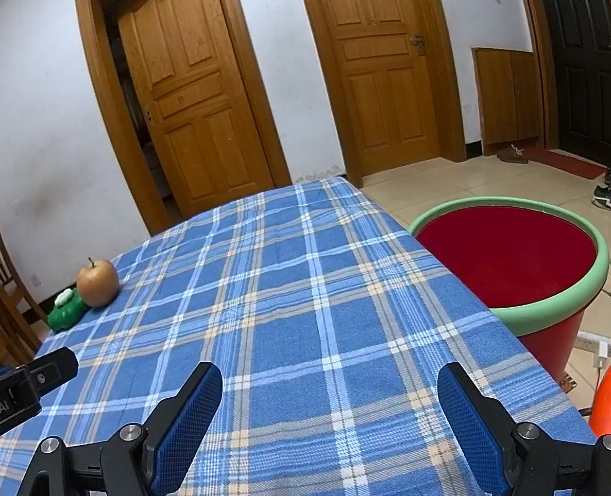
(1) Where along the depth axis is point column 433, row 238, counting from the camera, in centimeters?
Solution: 39.7 centimeters
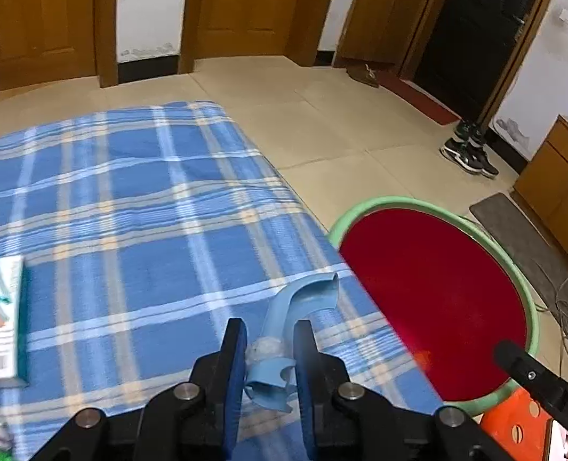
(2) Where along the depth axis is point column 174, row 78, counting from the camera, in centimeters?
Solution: 160.6 centimeters
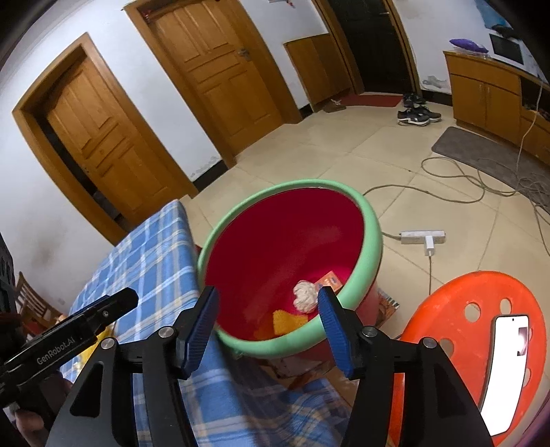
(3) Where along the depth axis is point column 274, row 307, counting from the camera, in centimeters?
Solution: 41.8 centimeters
